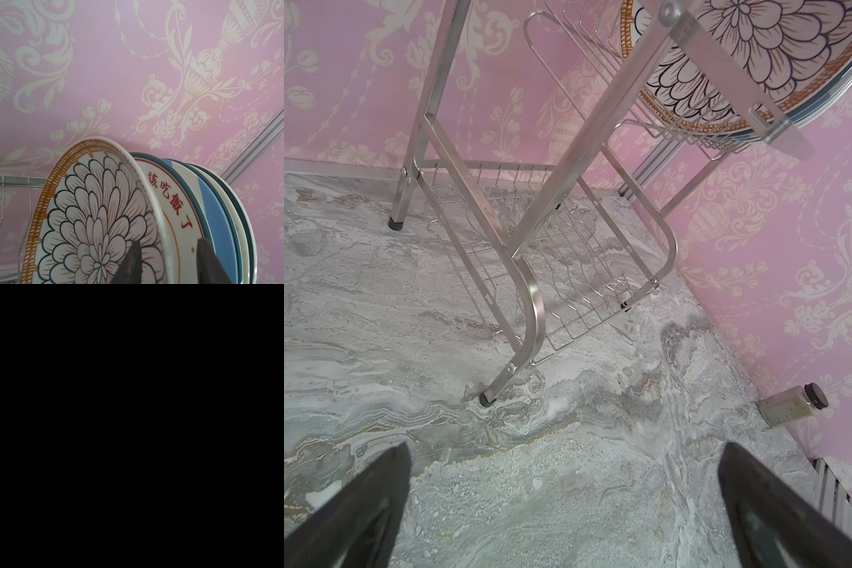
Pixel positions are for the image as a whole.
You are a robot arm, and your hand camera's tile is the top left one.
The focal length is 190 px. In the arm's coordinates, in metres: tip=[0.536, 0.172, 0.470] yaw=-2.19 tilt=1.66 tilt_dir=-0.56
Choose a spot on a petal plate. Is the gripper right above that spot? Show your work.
Petal plate: pixel (97, 240)
Where the gripper would land: (166, 249)
Gap right in the picture ≈ -0.021 m
Gap up in the picture ≈ 0.065 m
Picture right, in the arm's axes = (cos(yaw), sin(yaw)) = (cos(-2.19), sin(-2.19)) = (-0.580, -0.814)
Picture up, in the arm's axes = (-sin(yaw), cos(yaw)) = (0.814, -0.580)
Move = gap right · picture right + gap up · picture up = -0.021 · (-0.580, -0.814) + 0.065 · (0.814, -0.580) = (0.065, -0.021) m
New position = tip + move = (0.536, 0.172) + (0.065, -0.021) = (0.601, 0.151) m
Distance to move = √(0.065² + (-0.021)²) = 0.068 m
Lined up (within 0.02 m)? 0.068 ≥ 0.02, so no
